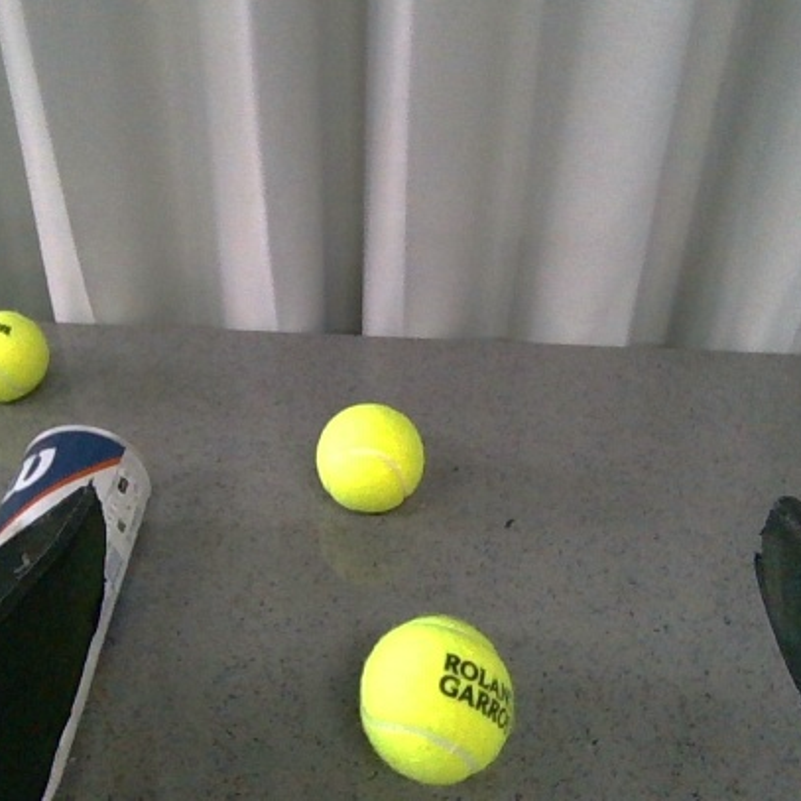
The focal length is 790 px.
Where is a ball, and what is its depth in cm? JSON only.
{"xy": [435, 687], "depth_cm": 32.2}
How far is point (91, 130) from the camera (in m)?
0.618
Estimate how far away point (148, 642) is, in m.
0.413
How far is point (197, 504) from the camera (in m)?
0.507
